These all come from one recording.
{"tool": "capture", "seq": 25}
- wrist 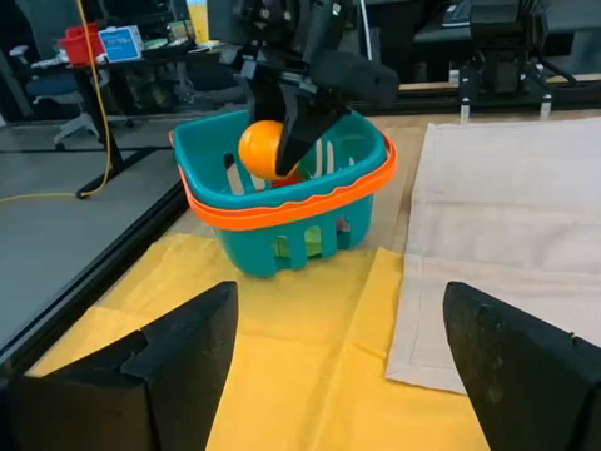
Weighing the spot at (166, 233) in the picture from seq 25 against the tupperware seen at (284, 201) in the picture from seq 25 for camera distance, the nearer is the tupperware seen at (284, 201) in the picture from seq 25.
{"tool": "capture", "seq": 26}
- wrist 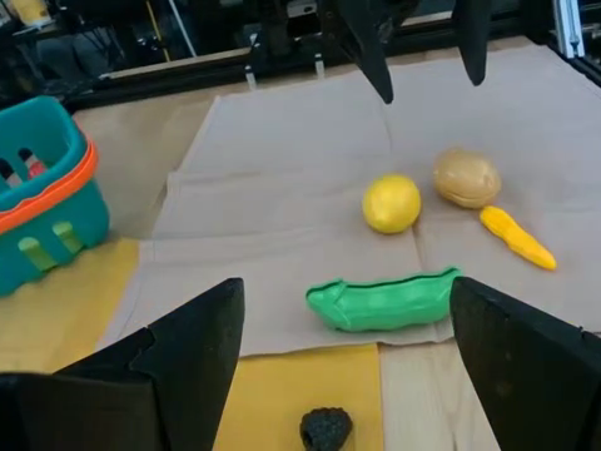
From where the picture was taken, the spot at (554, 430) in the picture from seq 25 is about six centimetres away.
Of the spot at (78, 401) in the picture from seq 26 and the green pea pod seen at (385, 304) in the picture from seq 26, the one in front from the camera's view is the spot at (78, 401) in the picture from seq 26.
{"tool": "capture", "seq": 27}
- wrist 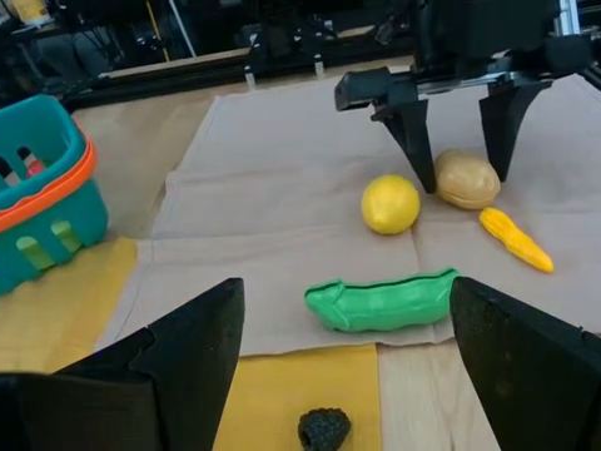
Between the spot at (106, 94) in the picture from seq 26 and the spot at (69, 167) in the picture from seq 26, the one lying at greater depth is the spot at (106, 94) in the picture from seq 26.
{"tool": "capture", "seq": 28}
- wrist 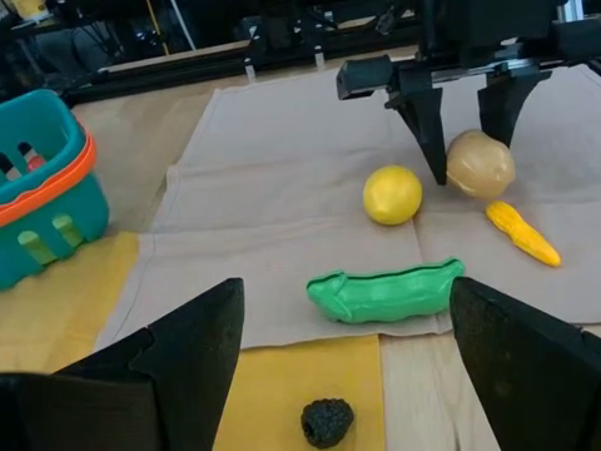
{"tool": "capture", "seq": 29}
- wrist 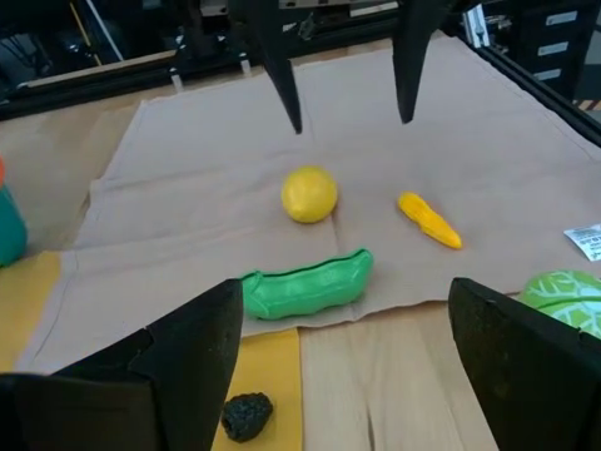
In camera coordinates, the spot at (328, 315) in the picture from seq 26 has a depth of twenty-four centimetres.
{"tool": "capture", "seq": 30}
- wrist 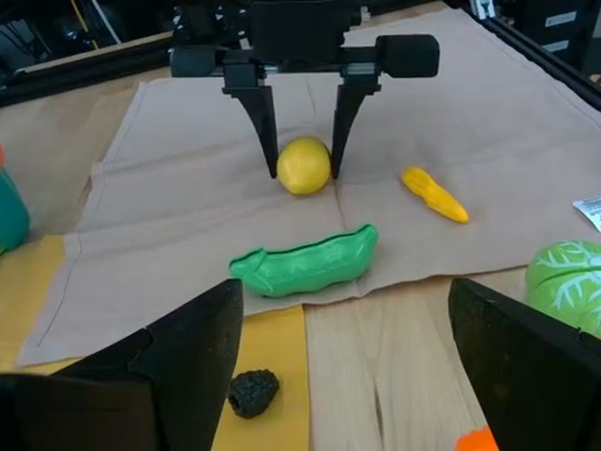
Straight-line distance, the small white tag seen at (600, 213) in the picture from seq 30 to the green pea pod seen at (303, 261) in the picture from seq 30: nineteen centimetres.
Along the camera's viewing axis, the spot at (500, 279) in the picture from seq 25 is thirty centimetres out.
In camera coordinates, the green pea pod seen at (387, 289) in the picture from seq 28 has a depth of twenty-four centimetres.
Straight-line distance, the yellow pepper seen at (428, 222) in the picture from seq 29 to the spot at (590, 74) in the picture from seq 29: two hundred thirty-seven centimetres.
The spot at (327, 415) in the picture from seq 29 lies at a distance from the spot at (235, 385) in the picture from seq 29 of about six centimetres.
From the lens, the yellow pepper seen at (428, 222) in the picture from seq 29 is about twenty-nine centimetres away.
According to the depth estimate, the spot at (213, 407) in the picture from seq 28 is eight centimetres from the camera.
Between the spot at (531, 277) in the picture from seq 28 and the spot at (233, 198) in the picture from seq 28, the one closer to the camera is the spot at (531, 277) in the picture from seq 28.
